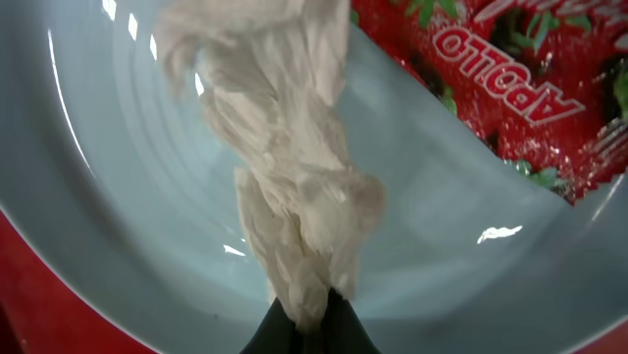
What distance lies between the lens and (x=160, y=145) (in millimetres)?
96

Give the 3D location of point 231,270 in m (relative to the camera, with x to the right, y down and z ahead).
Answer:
(-0.027, 0.032, 0.108)

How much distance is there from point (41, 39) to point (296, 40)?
0.07 m

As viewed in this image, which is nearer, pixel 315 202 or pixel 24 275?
pixel 315 202

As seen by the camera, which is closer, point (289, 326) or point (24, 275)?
point (289, 326)

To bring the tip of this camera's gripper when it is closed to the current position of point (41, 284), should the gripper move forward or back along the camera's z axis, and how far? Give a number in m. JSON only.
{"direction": "forward", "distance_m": 0.036}

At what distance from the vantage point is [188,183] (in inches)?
3.90

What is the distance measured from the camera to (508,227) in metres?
0.09

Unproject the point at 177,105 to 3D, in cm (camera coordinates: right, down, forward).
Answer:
(-3.9, -2.0, 9.2)

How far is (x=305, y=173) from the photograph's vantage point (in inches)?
3.42

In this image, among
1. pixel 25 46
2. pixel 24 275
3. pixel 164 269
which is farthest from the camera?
pixel 24 275

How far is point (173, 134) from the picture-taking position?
95 mm

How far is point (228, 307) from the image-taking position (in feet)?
0.37

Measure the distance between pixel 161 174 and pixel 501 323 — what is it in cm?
11.1

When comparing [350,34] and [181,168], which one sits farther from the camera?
[181,168]

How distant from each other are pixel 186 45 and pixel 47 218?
6.7cm

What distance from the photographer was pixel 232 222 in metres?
0.10

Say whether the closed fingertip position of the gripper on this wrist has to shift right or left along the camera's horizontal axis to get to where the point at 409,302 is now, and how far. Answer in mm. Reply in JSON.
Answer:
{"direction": "right", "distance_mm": 31}

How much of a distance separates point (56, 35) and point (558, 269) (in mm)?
149

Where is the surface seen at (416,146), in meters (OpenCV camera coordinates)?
(0.027, -0.008, 0.083)

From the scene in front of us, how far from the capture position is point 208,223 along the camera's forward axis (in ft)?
0.34

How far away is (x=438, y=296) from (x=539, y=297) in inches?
1.05

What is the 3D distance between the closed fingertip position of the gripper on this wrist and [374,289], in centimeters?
2.1

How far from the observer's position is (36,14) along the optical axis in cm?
8.0

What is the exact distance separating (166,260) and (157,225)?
13mm

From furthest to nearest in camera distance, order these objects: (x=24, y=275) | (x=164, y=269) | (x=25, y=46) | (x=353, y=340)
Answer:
(x=24, y=275), (x=164, y=269), (x=25, y=46), (x=353, y=340)

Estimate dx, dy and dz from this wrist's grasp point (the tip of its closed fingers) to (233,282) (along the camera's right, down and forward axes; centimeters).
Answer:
(-2.7, 0.2, 1.5)
